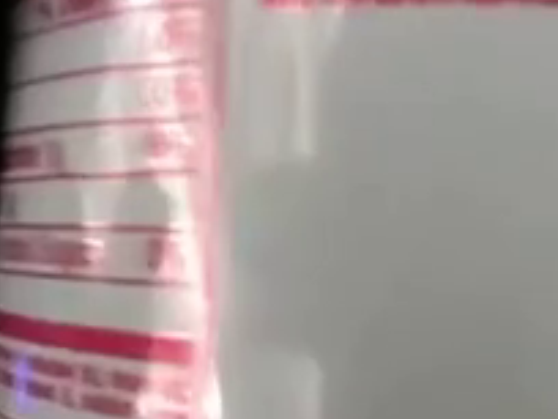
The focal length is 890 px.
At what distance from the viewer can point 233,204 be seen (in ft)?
0.171

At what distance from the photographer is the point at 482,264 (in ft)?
0.160

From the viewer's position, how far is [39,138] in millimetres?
60

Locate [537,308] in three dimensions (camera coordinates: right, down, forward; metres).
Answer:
(0.014, 0.005, 0.049)

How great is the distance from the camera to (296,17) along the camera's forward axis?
0.051 m

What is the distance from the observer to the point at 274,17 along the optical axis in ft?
0.171

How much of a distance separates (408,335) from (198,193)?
0.049 ft

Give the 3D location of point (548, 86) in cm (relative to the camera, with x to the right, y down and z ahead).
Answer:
(1.4, -0.6, 4.9)

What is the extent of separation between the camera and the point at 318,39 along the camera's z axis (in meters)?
0.051

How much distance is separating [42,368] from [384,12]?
0.031m

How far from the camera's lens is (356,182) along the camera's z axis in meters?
0.050

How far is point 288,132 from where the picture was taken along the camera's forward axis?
0.168 feet

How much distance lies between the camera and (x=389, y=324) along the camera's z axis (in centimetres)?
4.9

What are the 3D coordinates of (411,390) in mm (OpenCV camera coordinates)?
(7, 10, 49)

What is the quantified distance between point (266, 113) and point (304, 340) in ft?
0.043
